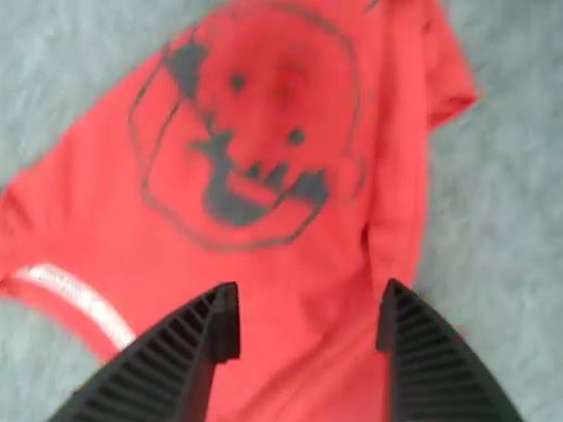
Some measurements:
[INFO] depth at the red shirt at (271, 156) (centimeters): 26.0
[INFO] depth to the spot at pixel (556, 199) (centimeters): 25.7
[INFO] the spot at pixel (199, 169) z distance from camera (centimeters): 26.8
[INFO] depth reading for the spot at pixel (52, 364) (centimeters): 29.8
